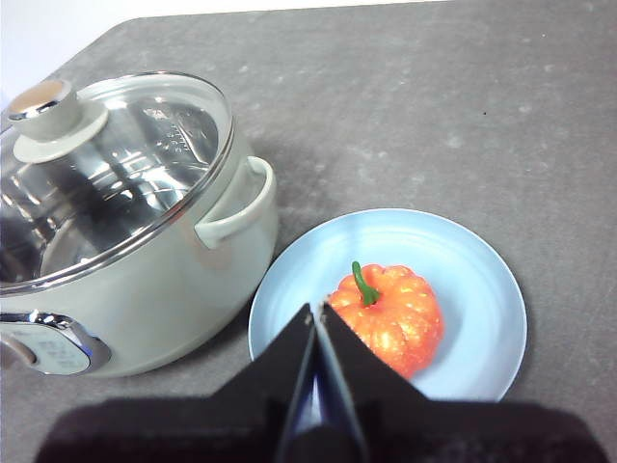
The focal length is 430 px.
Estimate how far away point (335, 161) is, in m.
0.480
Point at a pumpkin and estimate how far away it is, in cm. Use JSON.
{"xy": [395, 318], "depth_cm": 27.8}
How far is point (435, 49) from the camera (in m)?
0.583
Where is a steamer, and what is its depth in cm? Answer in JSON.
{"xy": [174, 288], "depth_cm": 28.7}
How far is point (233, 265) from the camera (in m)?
0.317
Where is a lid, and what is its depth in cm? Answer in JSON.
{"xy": [146, 134], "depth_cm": 41.3}
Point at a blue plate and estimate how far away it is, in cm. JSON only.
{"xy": [482, 280], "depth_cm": 33.6}
